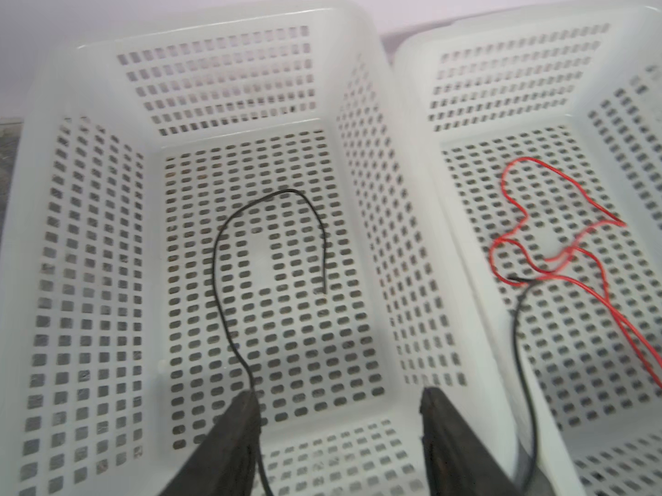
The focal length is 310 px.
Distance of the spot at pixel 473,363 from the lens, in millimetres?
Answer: 170 millimetres
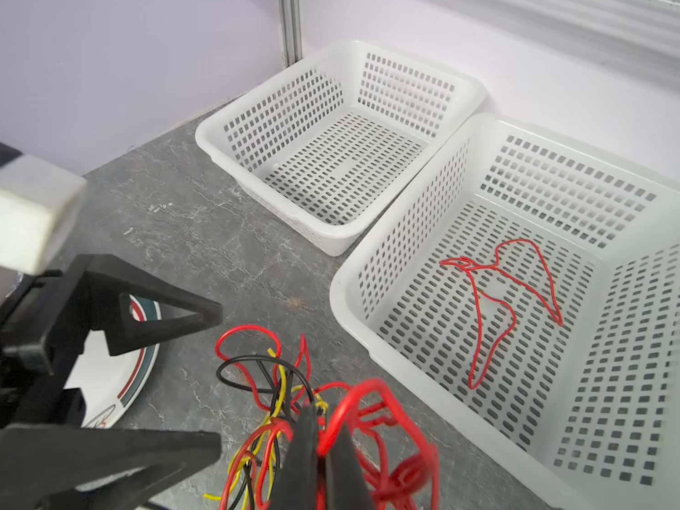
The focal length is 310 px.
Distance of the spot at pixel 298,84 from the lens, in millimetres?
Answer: 479 millimetres
